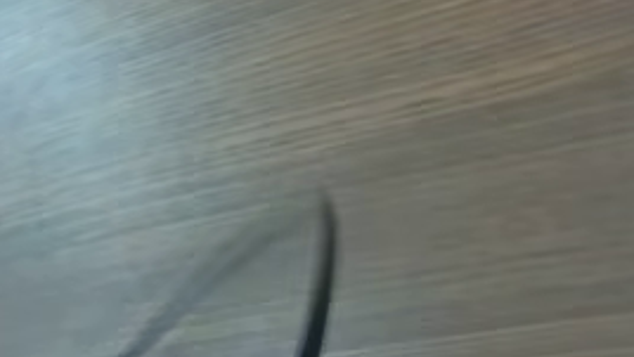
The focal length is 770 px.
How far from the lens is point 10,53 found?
0.305 metres

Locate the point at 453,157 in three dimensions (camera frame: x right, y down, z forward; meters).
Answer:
(0.048, -0.008, 0.278)

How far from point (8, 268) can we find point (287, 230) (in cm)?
13.0

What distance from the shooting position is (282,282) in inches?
12.03

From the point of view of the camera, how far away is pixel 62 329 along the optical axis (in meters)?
0.334

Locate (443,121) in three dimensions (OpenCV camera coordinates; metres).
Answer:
(0.044, -0.020, 0.276)

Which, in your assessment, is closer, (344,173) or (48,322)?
(344,173)

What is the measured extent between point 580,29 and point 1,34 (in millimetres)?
222

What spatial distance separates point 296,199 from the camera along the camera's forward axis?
295 millimetres

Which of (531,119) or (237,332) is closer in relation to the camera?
(531,119)

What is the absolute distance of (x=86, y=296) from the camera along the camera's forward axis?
327 mm

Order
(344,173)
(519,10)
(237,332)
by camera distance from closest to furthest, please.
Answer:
(519,10) → (344,173) → (237,332)

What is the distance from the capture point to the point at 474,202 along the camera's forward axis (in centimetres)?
28.1

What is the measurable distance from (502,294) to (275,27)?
12.8cm

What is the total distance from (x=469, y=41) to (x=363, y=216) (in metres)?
0.075

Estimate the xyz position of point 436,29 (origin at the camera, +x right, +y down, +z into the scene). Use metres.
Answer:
(0.041, -0.052, 0.268)

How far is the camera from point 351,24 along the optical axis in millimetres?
273

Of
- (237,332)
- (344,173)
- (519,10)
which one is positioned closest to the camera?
(519,10)

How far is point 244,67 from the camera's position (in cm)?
28.6

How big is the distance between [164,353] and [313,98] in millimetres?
128

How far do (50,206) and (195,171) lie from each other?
69 mm

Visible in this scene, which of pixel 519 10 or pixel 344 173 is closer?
pixel 519 10

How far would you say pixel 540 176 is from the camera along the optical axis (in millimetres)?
274
